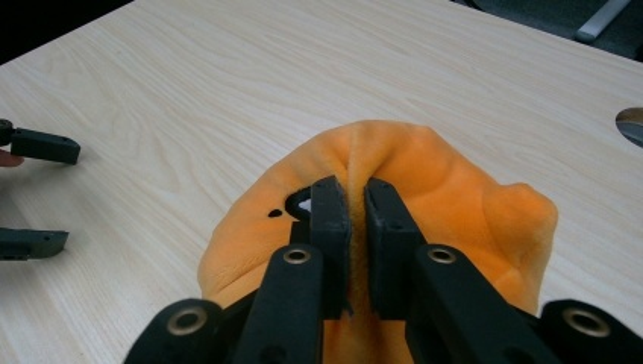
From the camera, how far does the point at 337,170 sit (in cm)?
12.7

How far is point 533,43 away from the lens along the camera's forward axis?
0.327 metres

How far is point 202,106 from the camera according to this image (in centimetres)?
30.1

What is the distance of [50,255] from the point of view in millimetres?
222

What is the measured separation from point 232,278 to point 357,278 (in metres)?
0.036

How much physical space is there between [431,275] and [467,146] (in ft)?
0.728

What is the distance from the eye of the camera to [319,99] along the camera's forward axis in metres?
0.299

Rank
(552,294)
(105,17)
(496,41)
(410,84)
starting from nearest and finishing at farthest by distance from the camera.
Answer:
(552,294), (410,84), (496,41), (105,17)

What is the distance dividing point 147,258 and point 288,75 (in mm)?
203

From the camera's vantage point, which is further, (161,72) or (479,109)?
(161,72)

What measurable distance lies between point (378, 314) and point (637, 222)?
23.8cm

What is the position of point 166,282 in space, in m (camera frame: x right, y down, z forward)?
(-0.100, 0.065, 0.214)

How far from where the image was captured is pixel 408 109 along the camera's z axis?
286mm

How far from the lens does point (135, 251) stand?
22.7cm

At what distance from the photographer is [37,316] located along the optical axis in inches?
8.08

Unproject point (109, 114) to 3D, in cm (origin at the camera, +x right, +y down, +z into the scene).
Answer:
(-19.5, -6.4, 30.4)

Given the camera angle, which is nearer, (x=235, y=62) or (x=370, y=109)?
(x=370, y=109)

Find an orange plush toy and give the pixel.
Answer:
(446, 188)
